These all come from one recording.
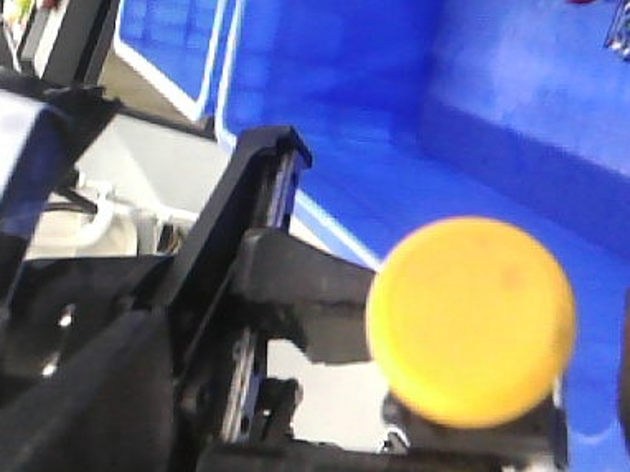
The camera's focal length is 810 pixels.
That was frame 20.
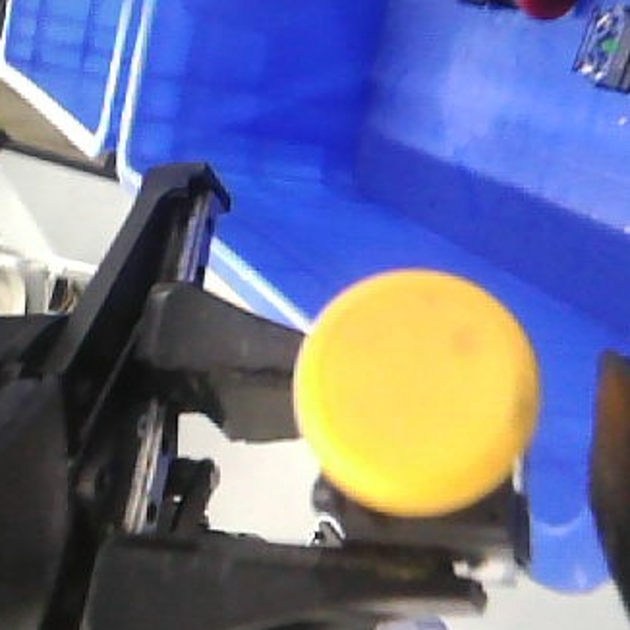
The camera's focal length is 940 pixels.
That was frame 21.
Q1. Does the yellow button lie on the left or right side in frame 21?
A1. right

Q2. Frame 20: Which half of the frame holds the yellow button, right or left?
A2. right

